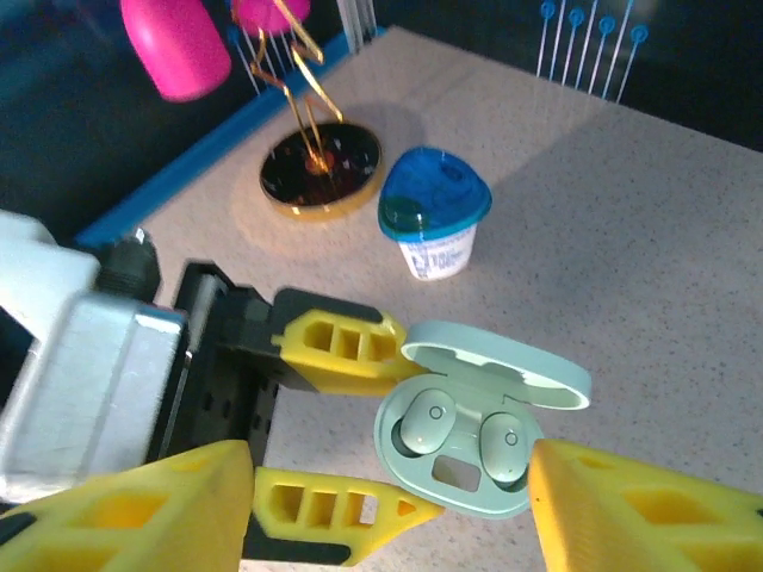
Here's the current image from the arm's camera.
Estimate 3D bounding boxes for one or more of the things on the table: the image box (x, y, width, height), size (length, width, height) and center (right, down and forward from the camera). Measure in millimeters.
1. blue-lidded white container: [378, 147, 114, 133], [94, 85, 109], [50, -57, 446] mm

